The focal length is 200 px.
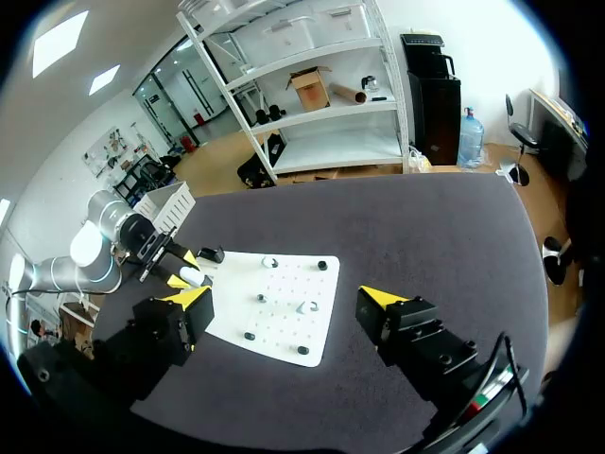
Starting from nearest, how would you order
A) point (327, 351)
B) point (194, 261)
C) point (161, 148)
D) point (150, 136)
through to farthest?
1. point (327, 351)
2. point (194, 261)
3. point (150, 136)
4. point (161, 148)

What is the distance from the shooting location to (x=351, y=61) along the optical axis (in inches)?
44.88

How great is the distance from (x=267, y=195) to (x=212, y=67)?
1283 mm

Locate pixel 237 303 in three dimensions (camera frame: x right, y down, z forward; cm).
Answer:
(-8.4, 13.2, 29.2)

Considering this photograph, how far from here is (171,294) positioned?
1.200ft

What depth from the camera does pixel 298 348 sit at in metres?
0.212

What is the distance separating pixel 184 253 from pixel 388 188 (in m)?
0.395

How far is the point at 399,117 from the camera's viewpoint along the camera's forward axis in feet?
3.294

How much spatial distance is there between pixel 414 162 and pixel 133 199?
4.402 metres

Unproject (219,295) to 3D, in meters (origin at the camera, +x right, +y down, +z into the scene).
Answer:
(-0.122, 0.129, 0.313)

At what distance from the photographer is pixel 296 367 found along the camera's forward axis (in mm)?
204

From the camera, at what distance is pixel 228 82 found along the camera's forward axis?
2733mm

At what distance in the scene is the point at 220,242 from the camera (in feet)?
1.355

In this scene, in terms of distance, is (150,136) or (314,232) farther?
(150,136)

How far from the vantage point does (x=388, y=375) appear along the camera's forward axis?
15.6cm

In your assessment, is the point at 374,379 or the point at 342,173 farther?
the point at 342,173

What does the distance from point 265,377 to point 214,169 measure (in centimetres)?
290.3

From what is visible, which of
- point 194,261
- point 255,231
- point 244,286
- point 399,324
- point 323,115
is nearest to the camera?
point 399,324

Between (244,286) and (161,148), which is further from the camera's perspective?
(161,148)

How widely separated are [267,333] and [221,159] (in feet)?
9.972

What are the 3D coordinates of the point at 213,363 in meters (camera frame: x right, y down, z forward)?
(-0.121, 0.225, 0.237)

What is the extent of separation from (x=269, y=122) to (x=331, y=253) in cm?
135.7

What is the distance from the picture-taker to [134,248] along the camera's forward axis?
283 millimetres
